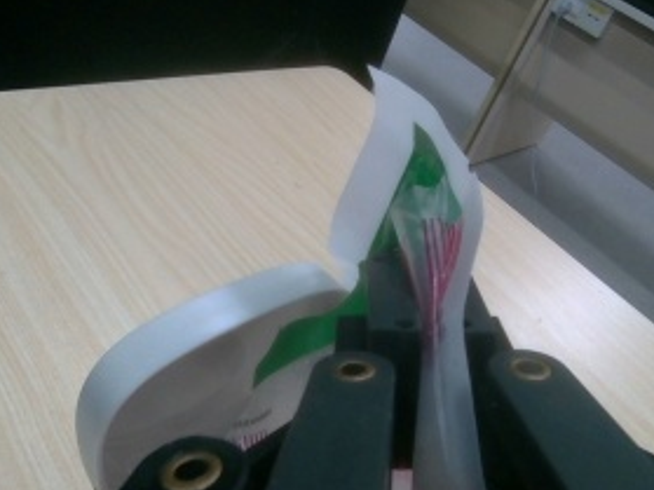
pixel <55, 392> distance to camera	0.273 metres
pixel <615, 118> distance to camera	1.521 metres
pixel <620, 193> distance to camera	2.186 metres
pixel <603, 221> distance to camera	1.968 metres
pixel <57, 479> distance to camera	0.244 metres
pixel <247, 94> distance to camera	0.542 metres
